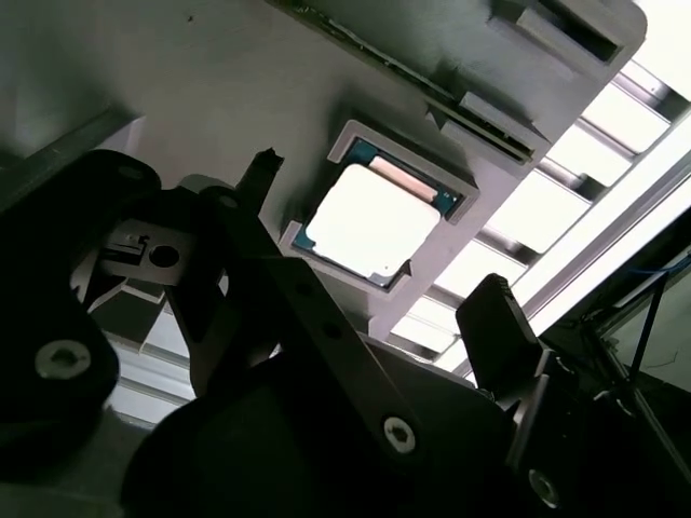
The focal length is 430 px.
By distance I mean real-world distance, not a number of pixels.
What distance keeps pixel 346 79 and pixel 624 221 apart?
0.136m

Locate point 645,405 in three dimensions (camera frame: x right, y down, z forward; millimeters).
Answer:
(713, 355, 1000)

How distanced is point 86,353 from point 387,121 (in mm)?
128

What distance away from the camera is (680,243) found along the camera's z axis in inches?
40.49

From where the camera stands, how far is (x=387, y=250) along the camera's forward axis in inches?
6.90

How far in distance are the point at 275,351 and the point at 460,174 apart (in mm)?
106

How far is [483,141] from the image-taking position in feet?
0.450

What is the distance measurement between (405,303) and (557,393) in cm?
11.6

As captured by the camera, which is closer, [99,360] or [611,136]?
[99,360]

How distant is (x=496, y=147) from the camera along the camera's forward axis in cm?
13.9

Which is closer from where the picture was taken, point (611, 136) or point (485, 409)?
point (485, 409)

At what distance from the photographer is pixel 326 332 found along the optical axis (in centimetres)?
8.3

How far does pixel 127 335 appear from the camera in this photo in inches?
7.13

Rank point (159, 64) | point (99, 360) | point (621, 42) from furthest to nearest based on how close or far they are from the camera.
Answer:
1. point (159, 64)
2. point (621, 42)
3. point (99, 360)

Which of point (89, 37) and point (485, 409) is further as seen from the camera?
point (89, 37)

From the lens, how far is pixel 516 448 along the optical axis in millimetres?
74

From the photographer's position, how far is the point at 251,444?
0.063m

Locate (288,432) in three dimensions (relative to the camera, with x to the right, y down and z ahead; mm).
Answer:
(-9, 28, 67)

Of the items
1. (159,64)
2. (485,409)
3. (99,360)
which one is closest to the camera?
(99,360)

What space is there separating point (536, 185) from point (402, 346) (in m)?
0.113

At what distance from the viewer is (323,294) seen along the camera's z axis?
0.298 feet

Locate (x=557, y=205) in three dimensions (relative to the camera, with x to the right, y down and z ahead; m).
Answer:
(0.092, -0.021, 0.182)

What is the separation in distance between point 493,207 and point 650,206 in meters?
0.069
